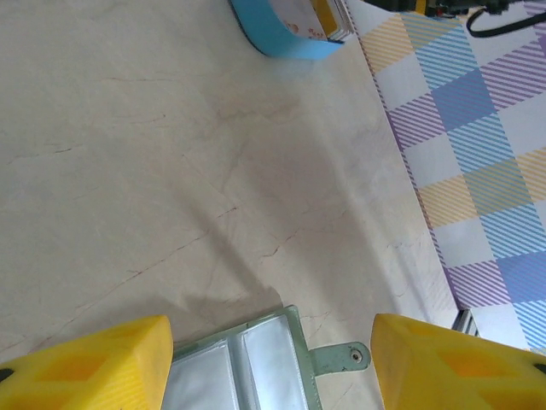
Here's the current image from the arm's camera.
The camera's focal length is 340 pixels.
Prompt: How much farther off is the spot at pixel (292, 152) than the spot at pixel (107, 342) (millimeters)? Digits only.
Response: 285

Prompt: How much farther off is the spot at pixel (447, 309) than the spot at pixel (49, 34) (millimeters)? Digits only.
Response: 385

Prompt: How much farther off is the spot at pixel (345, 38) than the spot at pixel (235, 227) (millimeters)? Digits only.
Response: 183

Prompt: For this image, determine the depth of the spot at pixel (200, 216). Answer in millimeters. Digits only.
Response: 242

